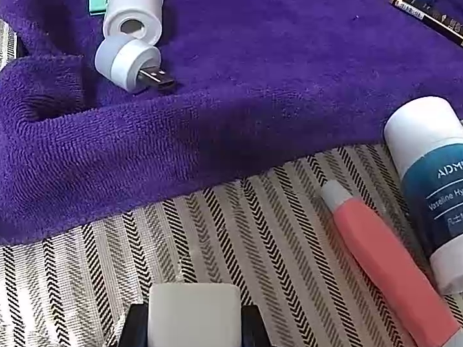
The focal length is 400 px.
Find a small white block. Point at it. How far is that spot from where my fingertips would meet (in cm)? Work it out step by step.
Where the fingertips would meet: pixel (191, 318), depth: about 13.1 cm
Small white block: pixel (193, 320), depth: about 10.3 cm
Forward = object depth - fingertip depth = 10.3 - 13.1 = -2.8 cm
Right of the fingertips: about 0.1 cm
Down from the fingertips: about -0.7 cm
Distance = sqrt(forward^2 + right^2 + down^2) = sqrt((-2.8)^2 + 0.1^2 + (-0.7)^2) = 2.9 cm
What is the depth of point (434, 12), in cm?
21.8
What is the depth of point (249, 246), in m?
0.142
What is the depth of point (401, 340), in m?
0.124
